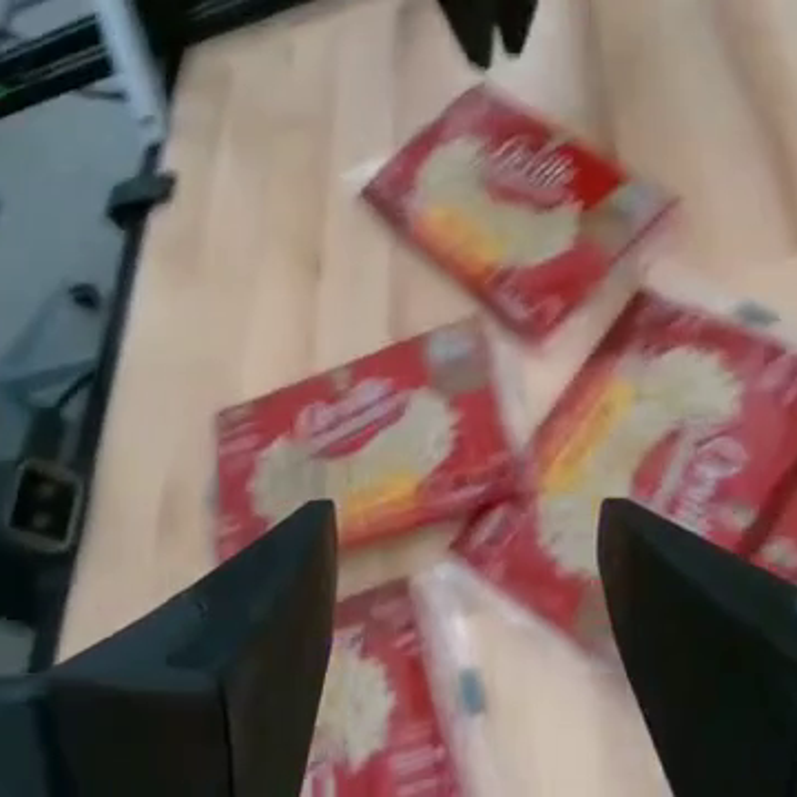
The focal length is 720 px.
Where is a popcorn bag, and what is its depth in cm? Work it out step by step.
Location: (505, 200)
Endpoints: (455, 277), (571, 141)
Apparent span = sqrt((571 - 455)^2 + (277 - 141)^2) = 179 px
Real span: about 10.2 cm
Distance = focal length * real span / apparent span = 720 * 10.2 / 179 = 41.0 cm
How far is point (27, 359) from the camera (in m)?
1.57
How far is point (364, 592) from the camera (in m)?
0.33
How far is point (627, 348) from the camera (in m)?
0.34
